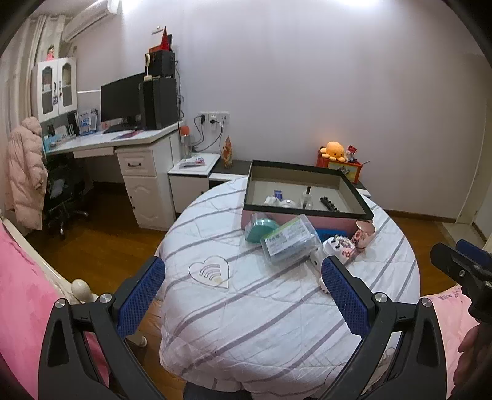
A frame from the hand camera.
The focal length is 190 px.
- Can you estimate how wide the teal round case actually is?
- 2.2 inches
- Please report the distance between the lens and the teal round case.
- 12.7 inches
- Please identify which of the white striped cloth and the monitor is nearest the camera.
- the white striped cloth
